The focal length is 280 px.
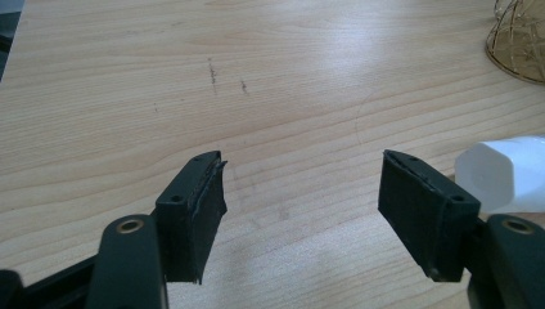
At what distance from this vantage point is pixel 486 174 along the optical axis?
5.54 inches

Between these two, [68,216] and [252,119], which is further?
[252,119]

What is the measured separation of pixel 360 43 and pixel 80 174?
0.231 m

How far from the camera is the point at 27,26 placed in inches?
9.67

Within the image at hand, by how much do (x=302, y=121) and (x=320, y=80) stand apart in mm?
44

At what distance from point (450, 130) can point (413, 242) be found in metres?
0.139

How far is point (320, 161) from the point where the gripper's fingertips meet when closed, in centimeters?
6.4

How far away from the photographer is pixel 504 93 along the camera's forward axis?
8.25 inches

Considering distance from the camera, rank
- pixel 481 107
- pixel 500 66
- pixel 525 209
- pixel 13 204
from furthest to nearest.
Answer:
pixel 500 66 → pixel 481 107 → pixel 13 204 → pixel 525 209

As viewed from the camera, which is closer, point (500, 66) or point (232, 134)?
point (232, 134)

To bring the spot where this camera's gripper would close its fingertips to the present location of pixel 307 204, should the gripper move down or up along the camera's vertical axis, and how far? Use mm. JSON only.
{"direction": "down", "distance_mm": 21}

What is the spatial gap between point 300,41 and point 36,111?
0.205 metres

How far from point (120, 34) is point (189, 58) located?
0.073m

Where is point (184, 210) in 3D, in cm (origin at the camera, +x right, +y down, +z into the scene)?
(-2.2, 1.4, 6.9)

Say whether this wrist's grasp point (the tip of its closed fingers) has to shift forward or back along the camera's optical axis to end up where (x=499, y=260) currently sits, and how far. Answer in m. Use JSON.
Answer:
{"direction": "back", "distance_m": 0.057}

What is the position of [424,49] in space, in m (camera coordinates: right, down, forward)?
(0.129, -0.089, 0.236)

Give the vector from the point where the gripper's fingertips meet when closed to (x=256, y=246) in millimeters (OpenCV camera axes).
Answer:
(-18, 41, 32)

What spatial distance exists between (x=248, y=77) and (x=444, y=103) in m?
0.146

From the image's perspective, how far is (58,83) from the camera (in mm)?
209

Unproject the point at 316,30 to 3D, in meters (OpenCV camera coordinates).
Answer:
(0.039, -0.111, 0.248)

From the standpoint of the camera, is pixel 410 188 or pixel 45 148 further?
pixel 45 148

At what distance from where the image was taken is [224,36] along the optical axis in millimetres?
241

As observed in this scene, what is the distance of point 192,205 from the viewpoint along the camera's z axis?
0.072 m

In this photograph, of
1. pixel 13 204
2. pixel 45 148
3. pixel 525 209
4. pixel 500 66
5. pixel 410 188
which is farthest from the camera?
pixel 500 66

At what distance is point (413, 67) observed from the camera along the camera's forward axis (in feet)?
0.732

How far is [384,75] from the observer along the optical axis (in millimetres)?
218

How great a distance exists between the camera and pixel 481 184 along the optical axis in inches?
5.66
